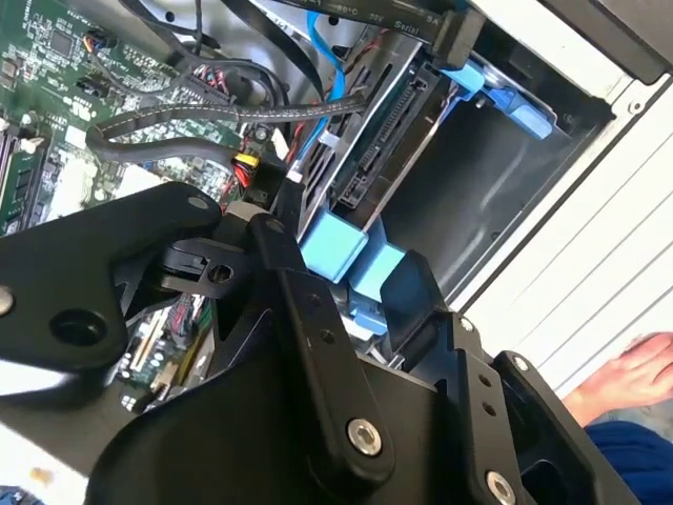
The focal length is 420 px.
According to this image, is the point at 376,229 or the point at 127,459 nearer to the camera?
the point at 127,459

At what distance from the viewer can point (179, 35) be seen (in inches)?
10.21

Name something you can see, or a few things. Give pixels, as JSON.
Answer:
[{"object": "blue cable", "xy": [338, 81]}]

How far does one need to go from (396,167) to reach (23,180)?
0.267 metres

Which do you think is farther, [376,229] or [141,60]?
[141,60]

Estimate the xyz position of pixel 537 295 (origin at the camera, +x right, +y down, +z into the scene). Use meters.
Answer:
(0.184, 0.040, 0.375)

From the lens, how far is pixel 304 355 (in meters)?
0.076

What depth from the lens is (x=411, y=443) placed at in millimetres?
78

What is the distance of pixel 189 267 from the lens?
10.0cm

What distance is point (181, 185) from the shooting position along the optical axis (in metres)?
0.108

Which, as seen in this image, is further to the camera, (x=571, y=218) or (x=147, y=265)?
(x=571, y=218)

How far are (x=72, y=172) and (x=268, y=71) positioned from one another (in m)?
0.159

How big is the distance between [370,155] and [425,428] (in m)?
0.105

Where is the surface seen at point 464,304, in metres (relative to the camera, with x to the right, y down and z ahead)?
(0.054, 0.023, 0.174)

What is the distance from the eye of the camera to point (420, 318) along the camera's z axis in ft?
0.420

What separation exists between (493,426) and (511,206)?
0.360ft

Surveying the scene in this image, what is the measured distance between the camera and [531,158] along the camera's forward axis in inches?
6.75

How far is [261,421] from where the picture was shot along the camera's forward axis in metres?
0.068
